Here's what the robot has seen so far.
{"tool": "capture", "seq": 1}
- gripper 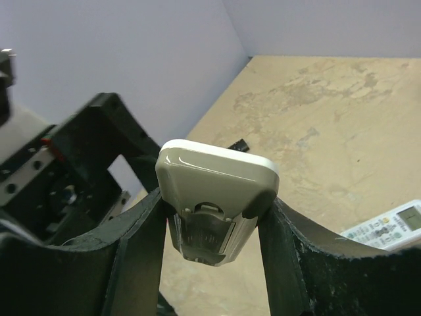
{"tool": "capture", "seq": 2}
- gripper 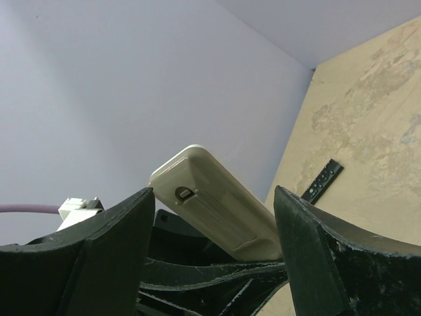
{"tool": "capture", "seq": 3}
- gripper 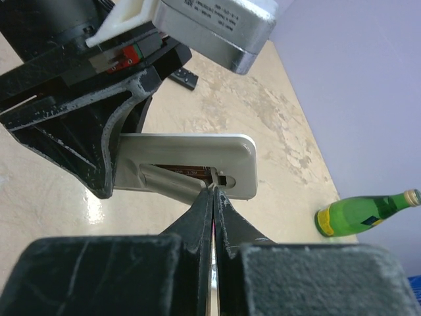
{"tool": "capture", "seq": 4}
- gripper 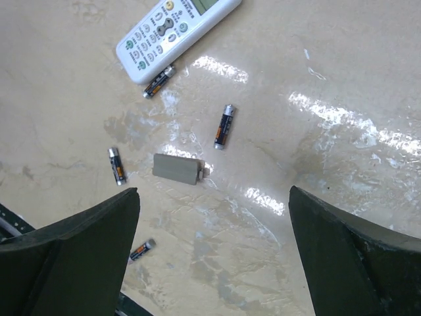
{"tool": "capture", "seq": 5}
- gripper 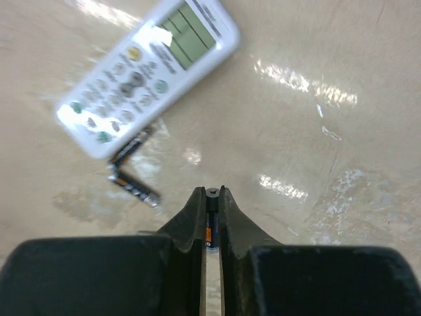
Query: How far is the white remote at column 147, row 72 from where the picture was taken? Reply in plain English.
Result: Measured from the camera, the white remote at column 147, row 72 is 162 millimetres away.
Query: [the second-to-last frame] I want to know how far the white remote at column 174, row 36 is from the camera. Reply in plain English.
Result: The white remote at column 174, row 36 lies at roughly 234 millimetres from the camera.
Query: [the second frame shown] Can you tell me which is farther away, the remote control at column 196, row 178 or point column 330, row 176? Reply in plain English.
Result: Of the remote control at column 196, row 178 and point column 330, row 176, the camera is farther from point column 330, row 176.
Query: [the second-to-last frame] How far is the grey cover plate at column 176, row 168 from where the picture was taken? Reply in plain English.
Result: As far as I can tell, the grey cover plate at column 176, row 168 is 269 millimetres from the camera.
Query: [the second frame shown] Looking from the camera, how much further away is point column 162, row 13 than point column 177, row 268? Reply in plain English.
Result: Compared with point column 177, row 268, point column 162, row 13 is farther from the lens by 472 millimetres.
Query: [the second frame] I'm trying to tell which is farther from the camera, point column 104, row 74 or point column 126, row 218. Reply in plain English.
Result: When point column 104, row 74 and point column 126, row 218 are compared by camera distance, the farther is point column 104, row 74.
